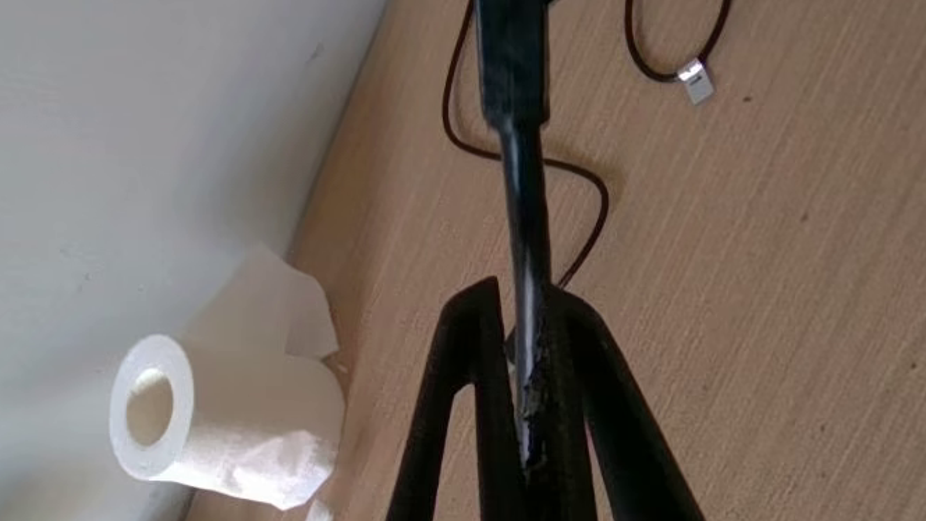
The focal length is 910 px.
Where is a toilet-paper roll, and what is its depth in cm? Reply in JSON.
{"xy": [224, 393], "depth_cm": 44.4}
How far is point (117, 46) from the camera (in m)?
0.45
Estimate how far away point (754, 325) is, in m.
0.35
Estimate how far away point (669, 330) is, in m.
0.38
